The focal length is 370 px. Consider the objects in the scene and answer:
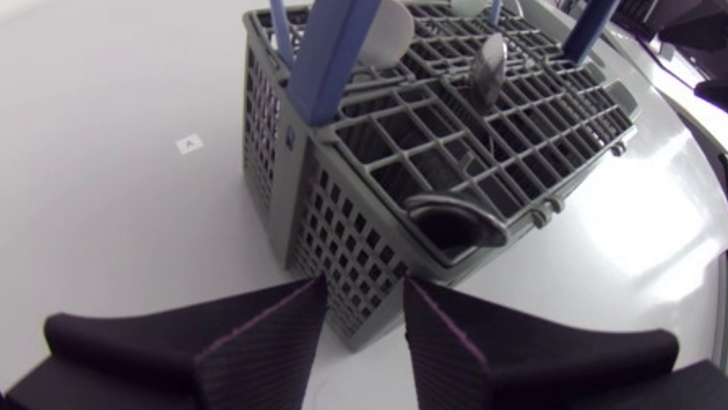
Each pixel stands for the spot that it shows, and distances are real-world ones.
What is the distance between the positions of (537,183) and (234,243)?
171mm

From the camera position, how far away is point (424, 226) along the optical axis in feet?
0.376

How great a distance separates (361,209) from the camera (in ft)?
0.404

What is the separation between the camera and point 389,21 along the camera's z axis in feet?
0.531

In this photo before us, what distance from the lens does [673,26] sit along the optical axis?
0.189 m

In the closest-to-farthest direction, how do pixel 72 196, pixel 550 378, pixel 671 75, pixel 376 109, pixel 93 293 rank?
pixel 550 378
pixel 376 109
pixel 93 293
pixel 72 196
pixel 671 75

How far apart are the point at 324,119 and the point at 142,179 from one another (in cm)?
16.8

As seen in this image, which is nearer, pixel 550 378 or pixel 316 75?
pixel 550 378

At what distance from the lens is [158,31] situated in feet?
1.028

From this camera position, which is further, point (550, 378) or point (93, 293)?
point (93, 293)

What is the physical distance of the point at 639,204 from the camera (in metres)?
0.365

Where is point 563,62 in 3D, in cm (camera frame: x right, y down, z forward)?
(14.5, -10.3, 22.7)

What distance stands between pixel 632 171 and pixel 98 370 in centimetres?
54.9

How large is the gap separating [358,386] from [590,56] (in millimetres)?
629

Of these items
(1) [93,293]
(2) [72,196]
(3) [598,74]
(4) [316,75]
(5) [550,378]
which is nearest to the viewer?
(5) [550,378]

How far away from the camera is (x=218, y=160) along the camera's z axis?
24.7 cm

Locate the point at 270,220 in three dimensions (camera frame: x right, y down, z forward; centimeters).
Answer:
(-5.1, 0.9, 19.6)

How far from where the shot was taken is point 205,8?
0.356 meters

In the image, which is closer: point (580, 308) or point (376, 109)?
point (376, 109)

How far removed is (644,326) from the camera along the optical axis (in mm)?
259

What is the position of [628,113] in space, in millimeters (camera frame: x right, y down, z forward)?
(451, -153, 499)

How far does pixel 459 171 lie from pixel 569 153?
0.240ft

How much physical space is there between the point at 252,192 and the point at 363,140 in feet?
0.383
